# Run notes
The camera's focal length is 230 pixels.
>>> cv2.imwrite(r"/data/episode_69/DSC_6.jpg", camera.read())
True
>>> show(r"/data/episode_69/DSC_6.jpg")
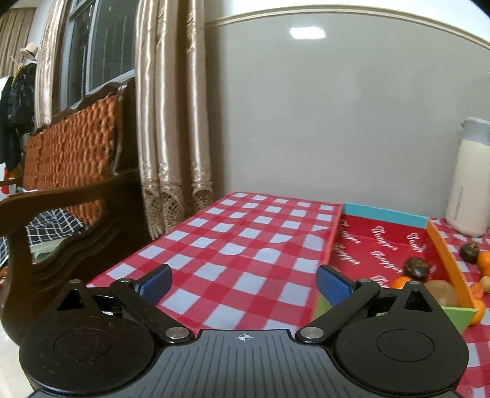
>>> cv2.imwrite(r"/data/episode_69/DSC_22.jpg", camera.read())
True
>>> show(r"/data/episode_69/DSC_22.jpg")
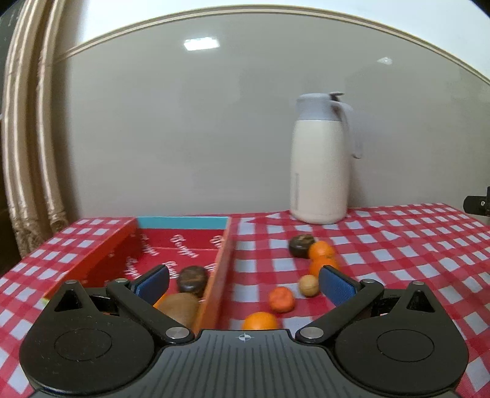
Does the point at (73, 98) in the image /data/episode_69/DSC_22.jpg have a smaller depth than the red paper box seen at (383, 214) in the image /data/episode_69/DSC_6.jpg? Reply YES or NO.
NO
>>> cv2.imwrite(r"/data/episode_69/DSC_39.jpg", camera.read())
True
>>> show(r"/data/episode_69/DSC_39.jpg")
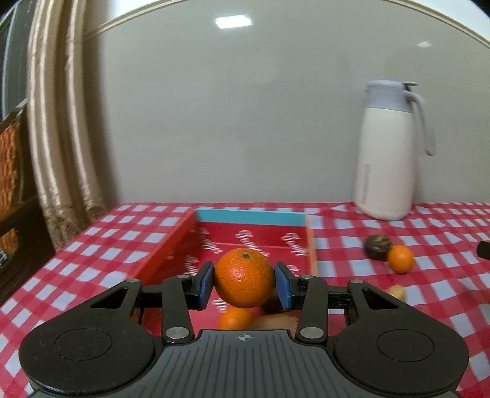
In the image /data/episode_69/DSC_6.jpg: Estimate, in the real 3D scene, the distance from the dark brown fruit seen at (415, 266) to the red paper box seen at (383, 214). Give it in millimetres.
128
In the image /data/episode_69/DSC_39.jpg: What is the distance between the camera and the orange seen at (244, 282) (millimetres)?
123
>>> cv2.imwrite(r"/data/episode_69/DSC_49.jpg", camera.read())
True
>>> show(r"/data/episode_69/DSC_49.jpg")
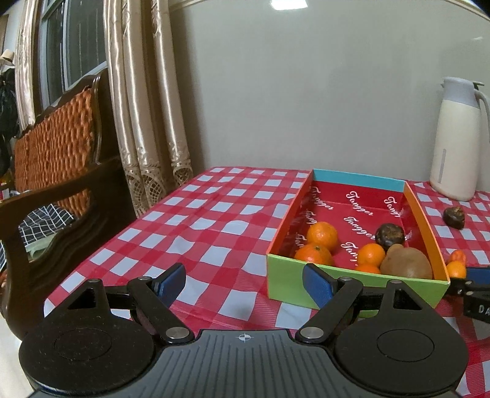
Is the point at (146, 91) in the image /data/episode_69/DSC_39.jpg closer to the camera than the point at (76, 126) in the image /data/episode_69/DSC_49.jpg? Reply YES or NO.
YES
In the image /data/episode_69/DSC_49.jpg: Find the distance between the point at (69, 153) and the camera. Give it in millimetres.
660
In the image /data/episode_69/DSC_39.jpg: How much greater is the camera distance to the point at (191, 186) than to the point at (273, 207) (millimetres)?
91
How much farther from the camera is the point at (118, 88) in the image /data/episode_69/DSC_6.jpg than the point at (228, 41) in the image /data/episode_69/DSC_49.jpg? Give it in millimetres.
124
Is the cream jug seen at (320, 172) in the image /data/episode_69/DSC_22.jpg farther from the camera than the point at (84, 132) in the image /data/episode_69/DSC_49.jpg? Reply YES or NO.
NO
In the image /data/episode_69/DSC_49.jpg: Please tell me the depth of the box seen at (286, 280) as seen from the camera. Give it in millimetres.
190
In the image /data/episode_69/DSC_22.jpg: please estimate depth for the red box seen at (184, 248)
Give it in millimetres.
370
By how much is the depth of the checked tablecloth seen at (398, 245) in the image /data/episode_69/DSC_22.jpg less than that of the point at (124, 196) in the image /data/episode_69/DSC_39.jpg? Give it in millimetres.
268
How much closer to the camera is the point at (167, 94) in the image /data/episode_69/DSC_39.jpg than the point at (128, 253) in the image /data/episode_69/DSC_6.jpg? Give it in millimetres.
197
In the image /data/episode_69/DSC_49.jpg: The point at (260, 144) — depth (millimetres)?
608
